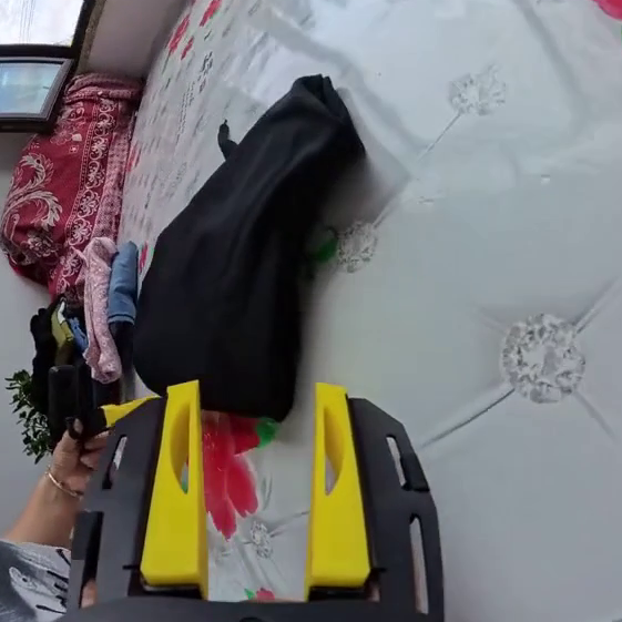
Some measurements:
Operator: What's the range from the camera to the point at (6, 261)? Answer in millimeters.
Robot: 1169 millimeters.
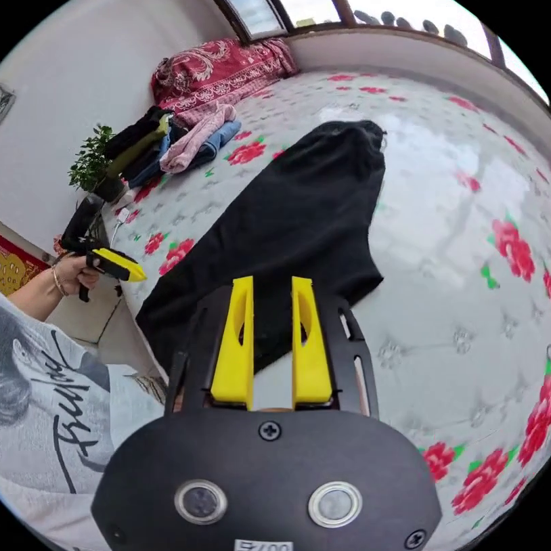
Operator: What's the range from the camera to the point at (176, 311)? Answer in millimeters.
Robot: 309 millimeters.
